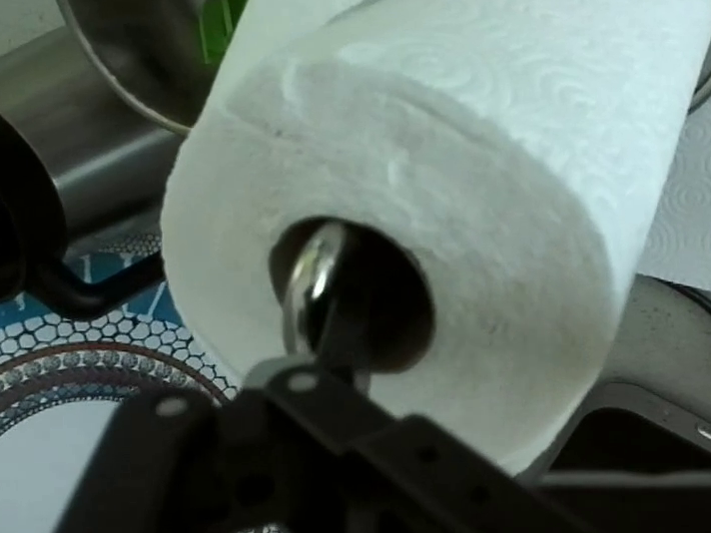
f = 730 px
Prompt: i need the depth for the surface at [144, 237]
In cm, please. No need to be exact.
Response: 56 centimeters

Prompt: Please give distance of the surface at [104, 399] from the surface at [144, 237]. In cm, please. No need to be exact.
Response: 13 centimeters

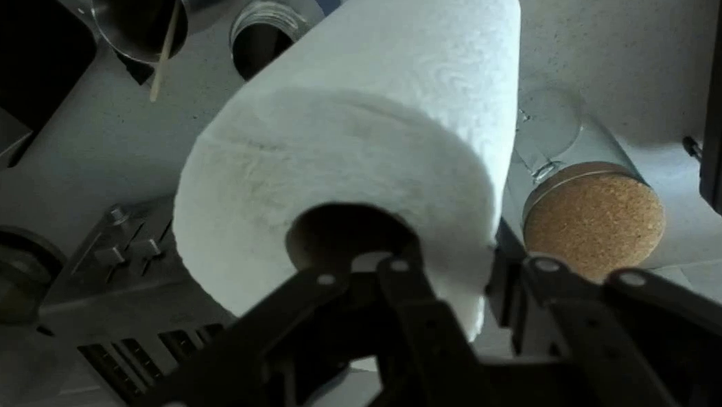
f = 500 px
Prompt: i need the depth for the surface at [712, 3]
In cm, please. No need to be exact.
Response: 52 centimeters

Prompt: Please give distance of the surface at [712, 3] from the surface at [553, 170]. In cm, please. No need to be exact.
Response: 27 centimeters

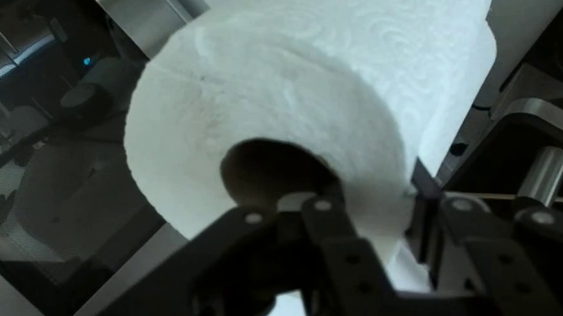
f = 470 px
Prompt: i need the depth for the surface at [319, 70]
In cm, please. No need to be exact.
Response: 13 centimeters

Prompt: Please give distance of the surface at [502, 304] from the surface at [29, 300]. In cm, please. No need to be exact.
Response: 29 centimeters

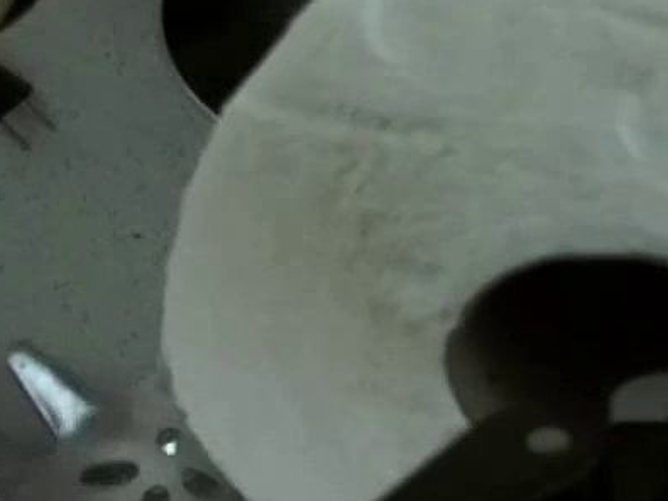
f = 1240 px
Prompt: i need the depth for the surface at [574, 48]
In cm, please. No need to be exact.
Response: 13 centimeters

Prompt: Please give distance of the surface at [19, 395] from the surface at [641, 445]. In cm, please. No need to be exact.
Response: 54 centimeters

